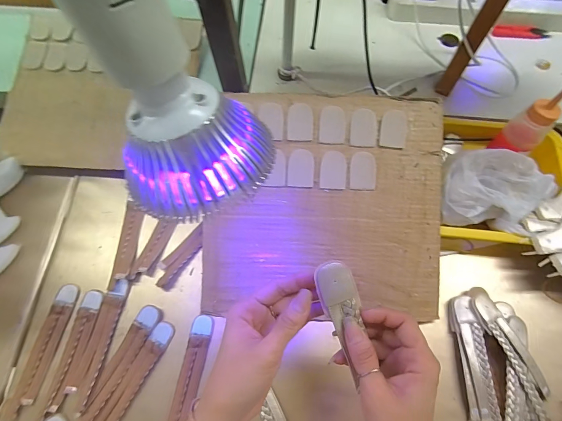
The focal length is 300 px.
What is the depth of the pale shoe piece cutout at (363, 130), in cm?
38.0
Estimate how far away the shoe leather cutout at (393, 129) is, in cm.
38.2
